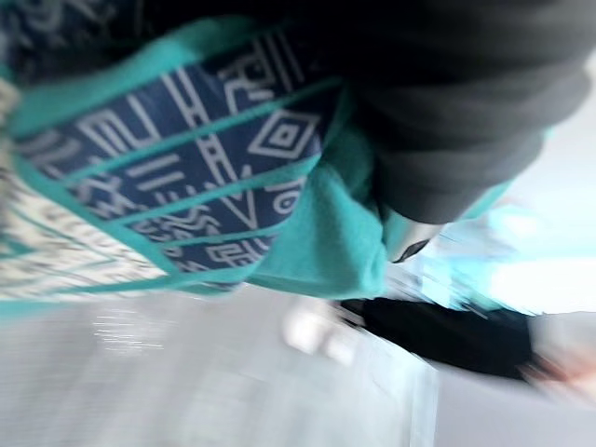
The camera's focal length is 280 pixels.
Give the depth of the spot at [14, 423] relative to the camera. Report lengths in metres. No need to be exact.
0.59
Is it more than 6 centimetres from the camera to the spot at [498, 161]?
Yep
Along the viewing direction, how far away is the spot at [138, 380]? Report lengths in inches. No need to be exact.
31
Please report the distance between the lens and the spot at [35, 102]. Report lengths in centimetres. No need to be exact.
9
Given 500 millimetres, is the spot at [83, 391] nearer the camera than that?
Nope
